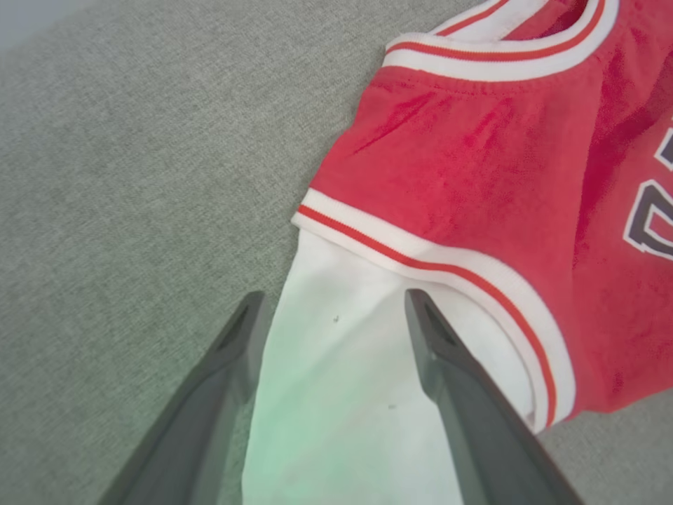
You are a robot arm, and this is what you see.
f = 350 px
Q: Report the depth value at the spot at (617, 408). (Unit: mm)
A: ~141 mm
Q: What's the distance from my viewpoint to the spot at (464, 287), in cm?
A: ~13 cm
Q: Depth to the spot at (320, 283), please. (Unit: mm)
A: ~156 mm
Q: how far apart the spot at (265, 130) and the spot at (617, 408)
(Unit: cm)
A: ~20 cm
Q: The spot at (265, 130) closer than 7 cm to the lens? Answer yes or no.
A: No
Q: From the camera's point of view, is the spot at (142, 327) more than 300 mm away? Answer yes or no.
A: No
